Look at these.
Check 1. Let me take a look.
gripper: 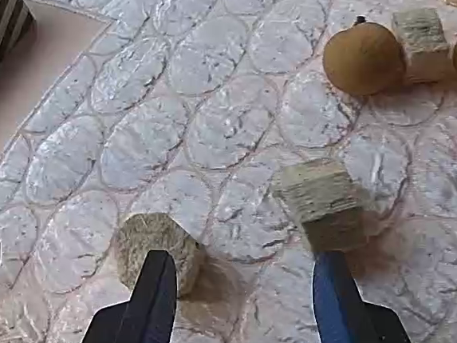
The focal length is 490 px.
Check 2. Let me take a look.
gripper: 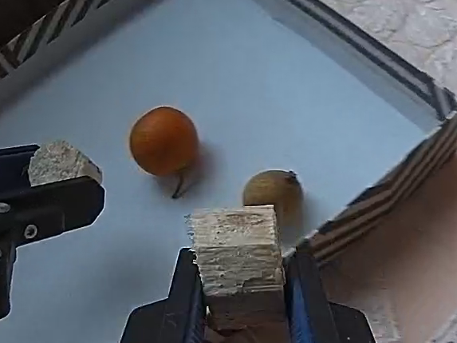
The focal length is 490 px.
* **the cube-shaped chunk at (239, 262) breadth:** 19mm.
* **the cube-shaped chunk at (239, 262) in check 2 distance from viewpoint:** 110mm.
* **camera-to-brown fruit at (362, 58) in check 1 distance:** 166mm.
